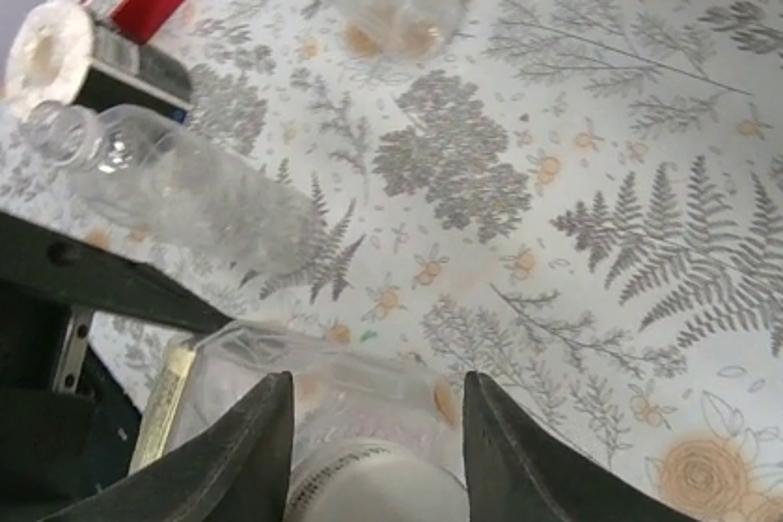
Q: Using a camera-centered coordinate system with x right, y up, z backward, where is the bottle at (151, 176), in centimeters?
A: (-12.2, 6.2, -38.0)
